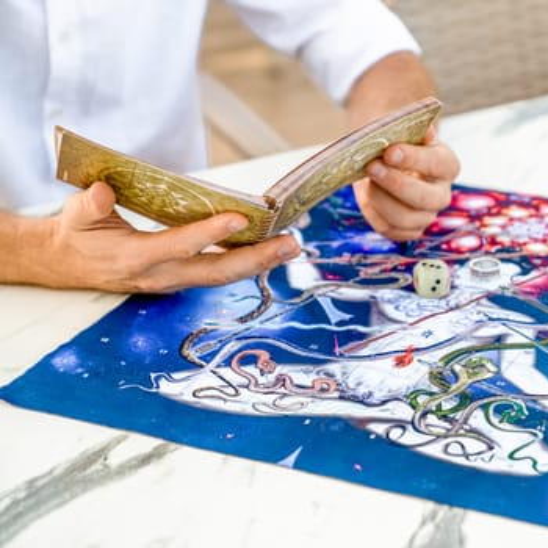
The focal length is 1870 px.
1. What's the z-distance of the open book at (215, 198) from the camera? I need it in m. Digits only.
1.2
